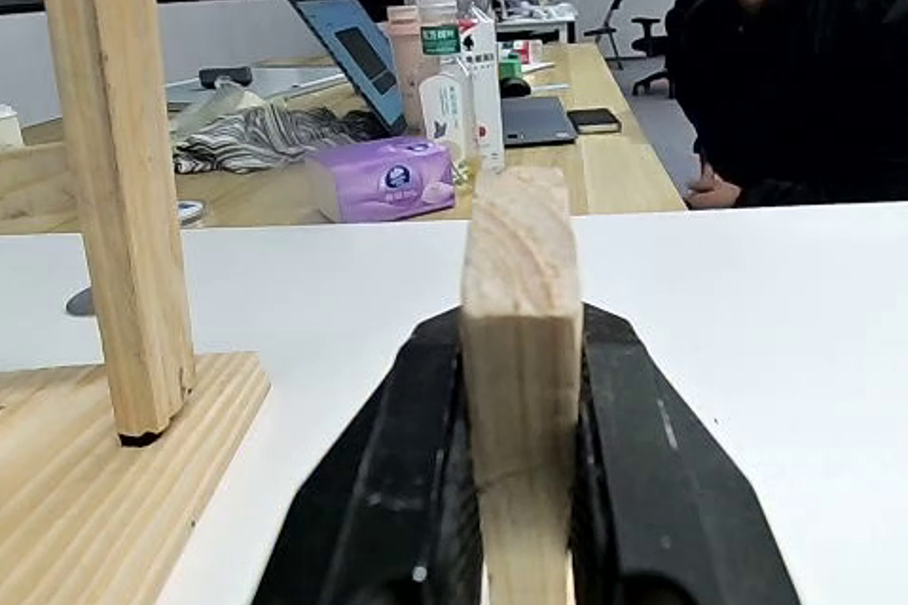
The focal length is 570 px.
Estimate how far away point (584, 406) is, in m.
0.068
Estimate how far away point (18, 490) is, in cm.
22.2
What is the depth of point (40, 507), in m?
0.213
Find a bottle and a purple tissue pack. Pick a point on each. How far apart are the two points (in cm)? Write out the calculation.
Bottle: at (402, 16), depth ≈ 67.4 cm
Purple tissue pack: at (395, 177), depth ≈ 56.7 cm
Difference across the image ≈ 21.0 cm
Depth difference = 67.4 − 56.7 = 10.7 cm
Straight-line distance = √(difference across the image² + depth difference²) = √(21.0² + 10.7²) = 23.6 cm
